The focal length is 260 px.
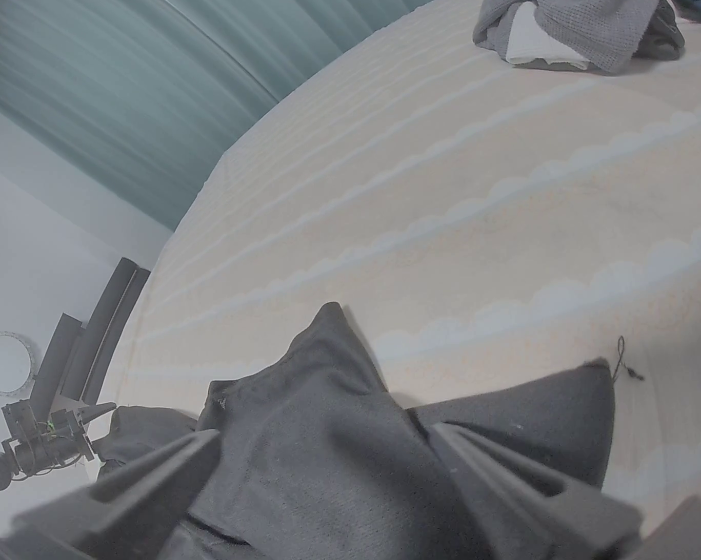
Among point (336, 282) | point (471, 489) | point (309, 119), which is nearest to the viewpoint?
point (471, 489)

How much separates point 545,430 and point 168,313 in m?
0.549

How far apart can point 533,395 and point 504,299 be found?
0.161 feet

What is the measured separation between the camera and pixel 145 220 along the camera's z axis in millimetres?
1975

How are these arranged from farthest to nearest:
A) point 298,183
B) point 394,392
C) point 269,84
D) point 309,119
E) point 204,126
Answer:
point 204,126 > point 269,84 > point 309,119 > point 298,183 > point 394,392

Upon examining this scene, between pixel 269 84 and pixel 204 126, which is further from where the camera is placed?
pixel 204 126

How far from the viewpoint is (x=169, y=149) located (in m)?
1.489

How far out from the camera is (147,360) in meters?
0.391

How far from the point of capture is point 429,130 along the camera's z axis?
22.9 centimetres

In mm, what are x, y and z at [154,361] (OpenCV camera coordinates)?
(-334, 137, 368)

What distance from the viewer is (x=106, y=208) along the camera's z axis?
165.9 centimetres

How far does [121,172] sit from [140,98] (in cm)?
73.7

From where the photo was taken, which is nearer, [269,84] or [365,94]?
[365,94]

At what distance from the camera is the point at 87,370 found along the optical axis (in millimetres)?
1275

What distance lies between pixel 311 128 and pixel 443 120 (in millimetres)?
311

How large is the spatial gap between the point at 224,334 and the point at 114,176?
93.69 inches

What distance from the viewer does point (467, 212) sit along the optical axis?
0.160 metres

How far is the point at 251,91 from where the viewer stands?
3.966 feet

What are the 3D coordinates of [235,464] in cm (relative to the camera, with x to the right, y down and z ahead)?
(-7.4, 12.2, 14.2)

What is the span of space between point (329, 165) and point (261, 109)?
1357mm

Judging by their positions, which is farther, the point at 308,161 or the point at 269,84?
the point at 269,84

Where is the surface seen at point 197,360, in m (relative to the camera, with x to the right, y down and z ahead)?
(-0.174, 0.091, 0.265)

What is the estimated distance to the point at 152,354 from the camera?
0.394 metres
